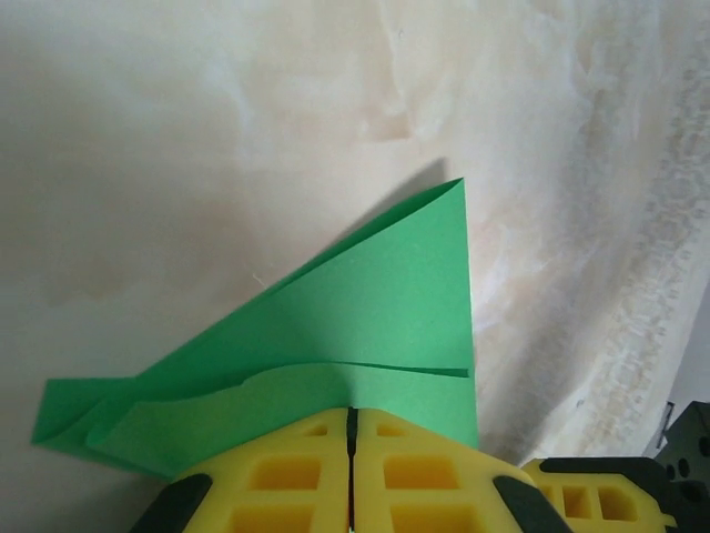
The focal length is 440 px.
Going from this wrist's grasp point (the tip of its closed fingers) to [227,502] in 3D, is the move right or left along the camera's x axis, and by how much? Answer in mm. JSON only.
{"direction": "left", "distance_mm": 17}

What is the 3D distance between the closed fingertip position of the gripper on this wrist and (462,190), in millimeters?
58

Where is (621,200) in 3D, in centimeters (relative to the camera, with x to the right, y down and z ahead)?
(12.2, -3.1, 19.3)

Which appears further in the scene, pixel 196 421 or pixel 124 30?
pixel 196 421

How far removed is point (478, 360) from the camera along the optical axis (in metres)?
0.134

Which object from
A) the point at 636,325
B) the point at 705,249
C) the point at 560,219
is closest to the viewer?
the point at 560,219

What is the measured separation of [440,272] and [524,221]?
0.045 m

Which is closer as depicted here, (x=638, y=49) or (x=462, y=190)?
(x=462, y=190)

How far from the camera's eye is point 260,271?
69 mm

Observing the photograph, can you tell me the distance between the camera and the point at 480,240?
115 millimetres

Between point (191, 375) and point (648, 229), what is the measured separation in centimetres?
26.5

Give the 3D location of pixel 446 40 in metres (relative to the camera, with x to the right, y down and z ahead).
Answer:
(0.019, -0.045, 0.085)

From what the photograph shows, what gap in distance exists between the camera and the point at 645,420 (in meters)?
0.464

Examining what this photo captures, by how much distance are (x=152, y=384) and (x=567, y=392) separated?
0.697 ft

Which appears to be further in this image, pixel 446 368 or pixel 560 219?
pixel 560 219

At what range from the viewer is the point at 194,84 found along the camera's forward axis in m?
0.055

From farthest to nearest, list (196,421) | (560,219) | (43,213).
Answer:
(560,219)
(196,421)
(43,213)

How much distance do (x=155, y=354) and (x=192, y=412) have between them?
1.2 centimetres

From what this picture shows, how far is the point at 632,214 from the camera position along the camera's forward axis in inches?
8.37

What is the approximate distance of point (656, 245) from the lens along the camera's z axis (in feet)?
0.880

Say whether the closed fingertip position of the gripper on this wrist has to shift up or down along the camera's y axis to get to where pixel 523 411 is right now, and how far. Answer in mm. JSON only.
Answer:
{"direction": "down", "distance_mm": 23}

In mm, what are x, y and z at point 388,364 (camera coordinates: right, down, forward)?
(9, 21, 99)

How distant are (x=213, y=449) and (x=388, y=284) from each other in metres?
0.045

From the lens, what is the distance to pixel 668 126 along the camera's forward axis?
0.214 meters

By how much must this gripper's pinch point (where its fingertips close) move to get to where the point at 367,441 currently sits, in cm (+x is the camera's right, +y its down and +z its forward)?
(0.3, -0.5, -1.9)

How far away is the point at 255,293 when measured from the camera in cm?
7.0
